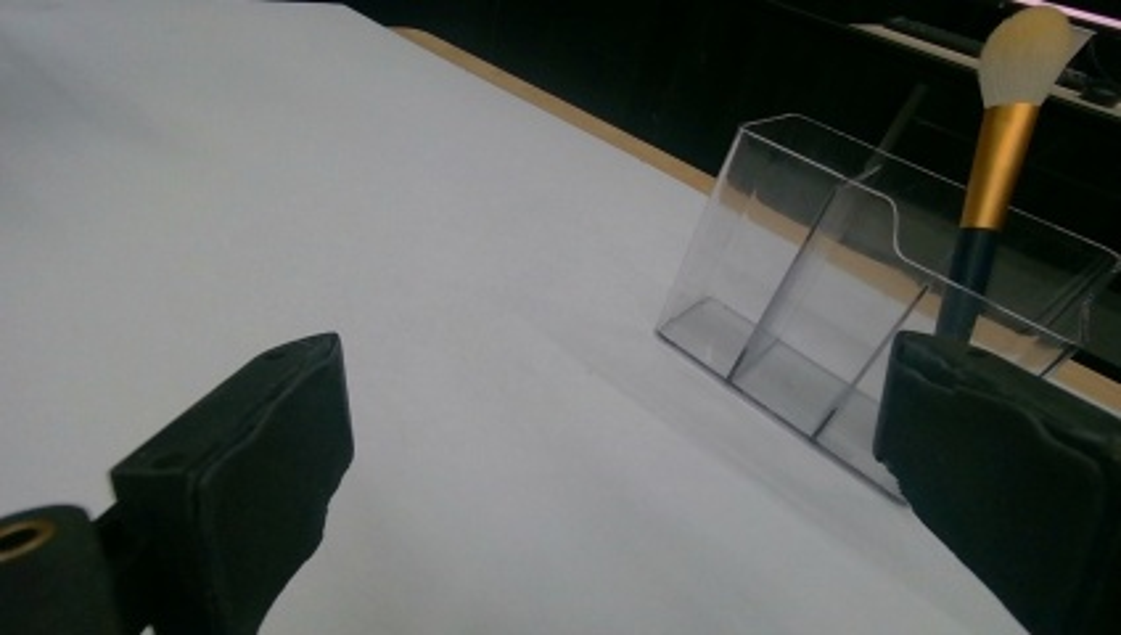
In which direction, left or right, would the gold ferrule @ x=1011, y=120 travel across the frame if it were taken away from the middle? right
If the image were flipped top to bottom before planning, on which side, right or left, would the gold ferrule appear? right
